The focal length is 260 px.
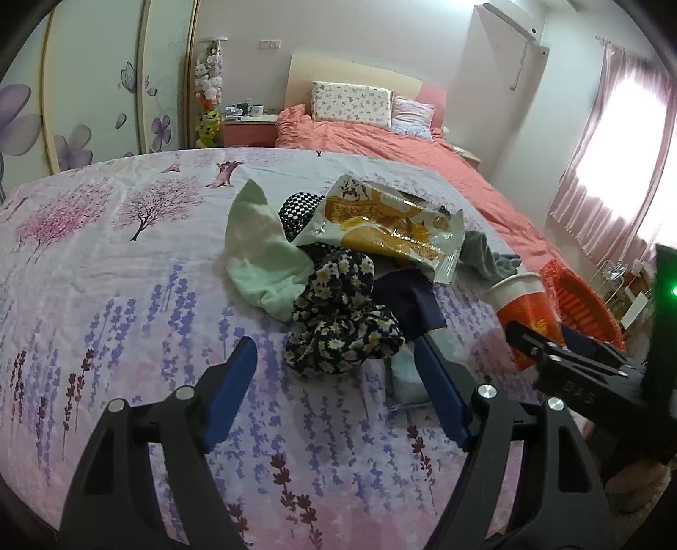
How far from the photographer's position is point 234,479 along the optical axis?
103 millimetres

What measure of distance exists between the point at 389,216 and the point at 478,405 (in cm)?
18.6

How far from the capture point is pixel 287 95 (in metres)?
1.713

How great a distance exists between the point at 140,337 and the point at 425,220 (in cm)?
25.8

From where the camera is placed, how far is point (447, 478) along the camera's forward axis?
0.391ft

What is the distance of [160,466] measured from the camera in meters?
0.092

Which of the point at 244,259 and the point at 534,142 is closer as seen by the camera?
the point at 244,259

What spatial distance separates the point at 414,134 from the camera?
189.8 centimetres

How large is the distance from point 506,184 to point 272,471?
341.0cm

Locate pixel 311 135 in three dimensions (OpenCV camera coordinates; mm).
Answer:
(-154, -818, 1351)

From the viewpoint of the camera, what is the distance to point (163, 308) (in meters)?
0.169

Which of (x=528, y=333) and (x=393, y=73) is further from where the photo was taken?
(x=393, y=73)

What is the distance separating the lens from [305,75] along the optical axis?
1.619 m

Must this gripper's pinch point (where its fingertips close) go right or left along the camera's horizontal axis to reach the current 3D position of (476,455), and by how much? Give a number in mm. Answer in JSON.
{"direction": "right", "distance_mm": 35}

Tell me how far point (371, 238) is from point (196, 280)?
0.147 m

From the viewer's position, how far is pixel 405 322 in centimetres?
17.7

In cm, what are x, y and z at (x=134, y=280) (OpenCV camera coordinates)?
(-17.8, 0.3, 17.8)

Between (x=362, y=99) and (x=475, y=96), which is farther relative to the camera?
(x=475, y=96)

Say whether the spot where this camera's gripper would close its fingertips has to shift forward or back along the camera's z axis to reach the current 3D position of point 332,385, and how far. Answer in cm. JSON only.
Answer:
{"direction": "forward", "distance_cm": 2.8}

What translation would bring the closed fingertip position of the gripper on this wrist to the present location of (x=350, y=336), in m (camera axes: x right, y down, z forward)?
(0.008, -0.001, 0.015)

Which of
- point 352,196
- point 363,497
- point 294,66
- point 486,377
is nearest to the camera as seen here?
point 363,497

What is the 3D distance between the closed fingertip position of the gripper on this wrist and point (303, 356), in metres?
0.034

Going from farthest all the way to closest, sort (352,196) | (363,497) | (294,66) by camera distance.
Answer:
1. (294,66)
2. (352,196)
3. (363,497)

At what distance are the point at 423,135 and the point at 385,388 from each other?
2288 mm

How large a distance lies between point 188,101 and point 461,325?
238.4 cm

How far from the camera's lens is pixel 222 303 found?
185mm

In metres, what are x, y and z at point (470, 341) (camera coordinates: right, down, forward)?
(0.117, 0.057, 0.204)
